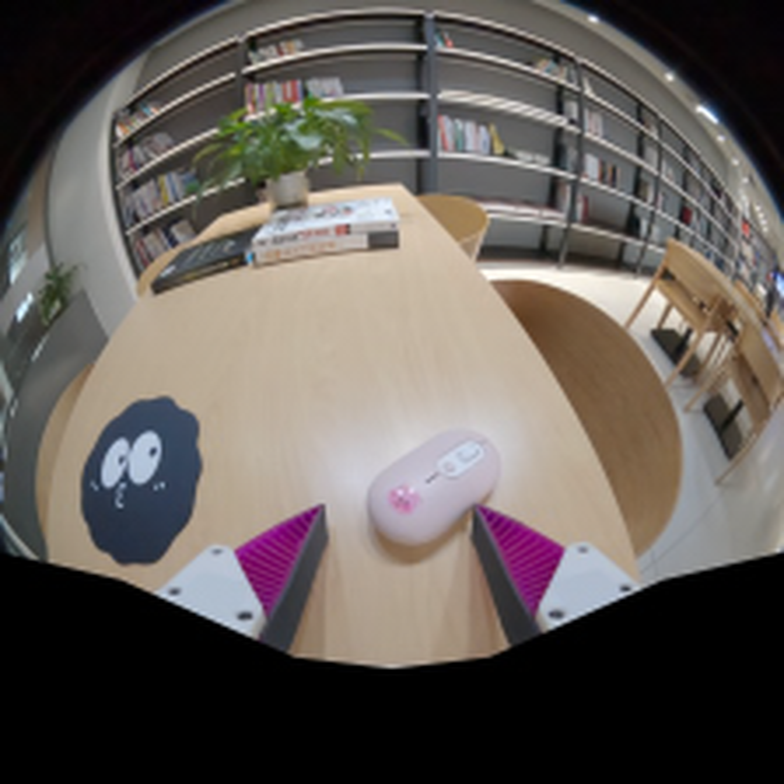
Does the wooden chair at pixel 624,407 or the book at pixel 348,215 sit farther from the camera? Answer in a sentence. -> Of the wooden chair at pixel 624,407 and the book at pixel 348,215, the one sitting further away is the book.
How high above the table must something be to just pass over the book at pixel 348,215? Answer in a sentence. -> Measured up from the table, the highest point of the book at pixel 348,215 is at 5.4cm.
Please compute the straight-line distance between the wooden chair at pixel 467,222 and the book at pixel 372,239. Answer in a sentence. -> Measured in 3D, the distance from the wooden chair at pixel 467,222 to the book at pixel 372,239 is 47.8cm.
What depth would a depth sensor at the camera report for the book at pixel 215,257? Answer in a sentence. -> In this image, the depth of the book at pixel 215,257 is roughly 48.6cm.
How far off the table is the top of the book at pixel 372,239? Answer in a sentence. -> Measured up from the table, the highest point of the book at pixel 372,239 is at 3.3cm.
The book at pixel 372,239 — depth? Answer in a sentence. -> The book at pixel 372,239 has a depth from the camera of 48.5cm.
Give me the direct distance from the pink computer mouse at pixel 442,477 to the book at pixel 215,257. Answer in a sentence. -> As the crow flies, the pink computer mouse at pixel 442,477 to the book at pixel 215,257 is 58.0cm.
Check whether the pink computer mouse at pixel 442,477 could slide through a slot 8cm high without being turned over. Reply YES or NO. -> YES
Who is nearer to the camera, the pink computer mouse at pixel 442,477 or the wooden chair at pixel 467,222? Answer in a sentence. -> The nearer to the camera, of the pink computer mouse at pixel 442,477 and the wooden chair at pixel 467,222, is the pink computer mouse.
